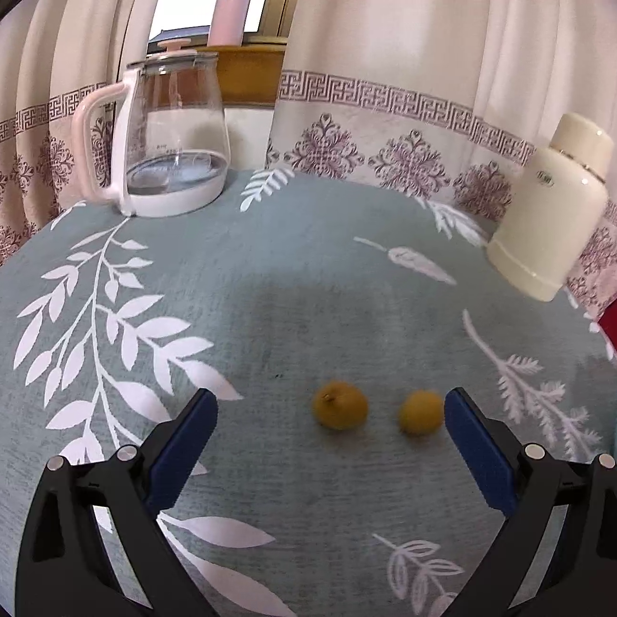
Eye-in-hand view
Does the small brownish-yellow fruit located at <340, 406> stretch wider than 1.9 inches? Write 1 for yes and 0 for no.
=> 0
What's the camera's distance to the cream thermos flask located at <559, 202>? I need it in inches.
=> The depth is 9.5 inches.
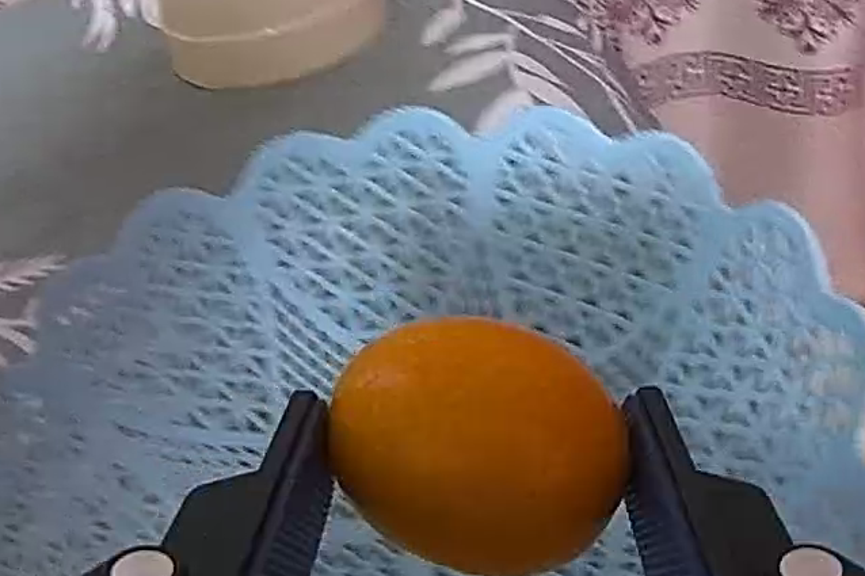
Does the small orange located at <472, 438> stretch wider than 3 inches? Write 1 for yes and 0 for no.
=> 0
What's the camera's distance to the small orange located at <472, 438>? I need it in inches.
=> The depth is 4.0 inches.
